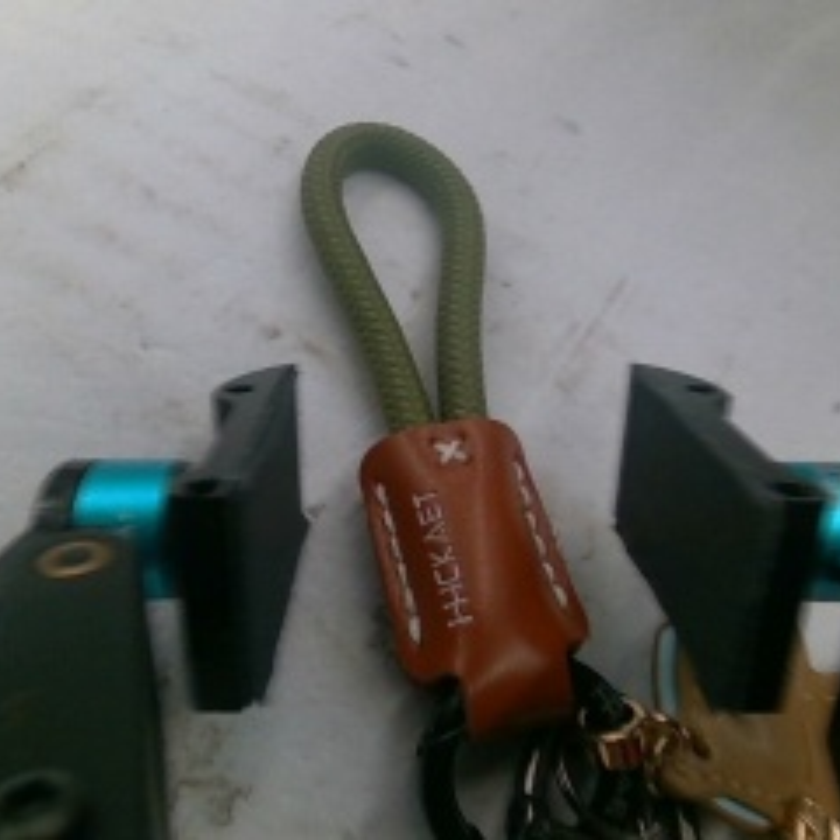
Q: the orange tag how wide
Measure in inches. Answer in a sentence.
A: Edge to edge, the orange tag spans 0.9 in.
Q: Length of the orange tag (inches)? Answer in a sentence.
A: Tip to tip, the orange tag measures about 1.6 in.
